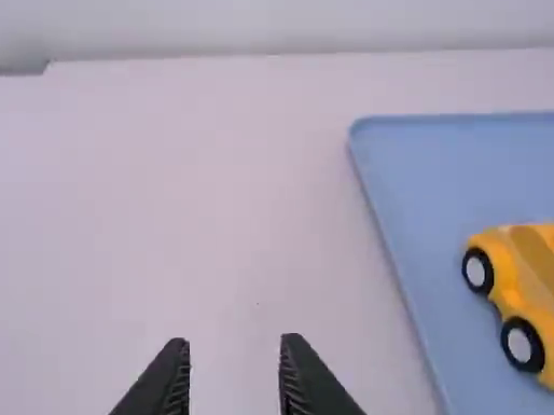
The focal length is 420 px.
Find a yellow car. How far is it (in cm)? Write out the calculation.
Location: (521, 266)
Edge pixels: (520, 225), (520, 370)
Apparent size = 370 - 225 = 145 px
True size ≈ 7.8 cm
Distance = focal length · true size / apparent size = 420 · 7.8 / 145 = 22.6 cm
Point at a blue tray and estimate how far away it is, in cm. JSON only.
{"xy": [449, 177], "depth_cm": 33.9}
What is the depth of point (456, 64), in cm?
49.1
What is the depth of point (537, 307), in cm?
21.6
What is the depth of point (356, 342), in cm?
24.9
